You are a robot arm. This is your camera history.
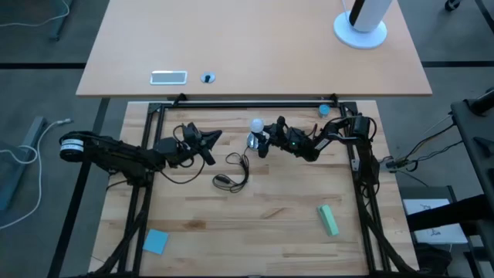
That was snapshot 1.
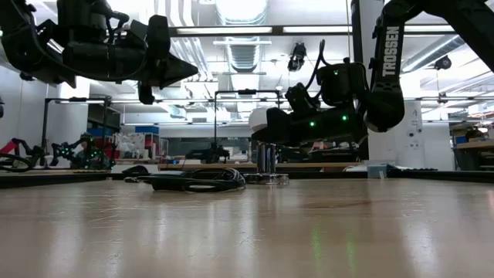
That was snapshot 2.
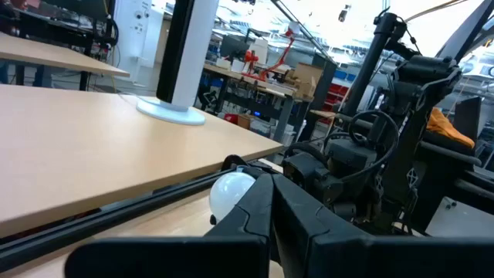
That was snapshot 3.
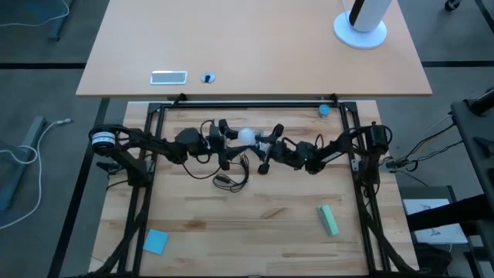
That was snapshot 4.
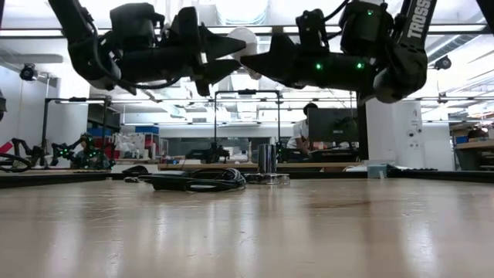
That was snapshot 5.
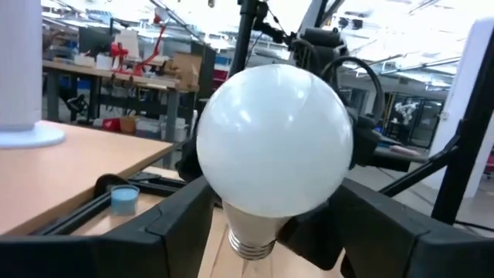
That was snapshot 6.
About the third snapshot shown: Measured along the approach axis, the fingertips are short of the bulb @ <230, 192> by 13.9 centimeters.
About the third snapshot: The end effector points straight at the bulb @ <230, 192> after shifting 3.1 centimeters to the left and 8.9 centimeters down.
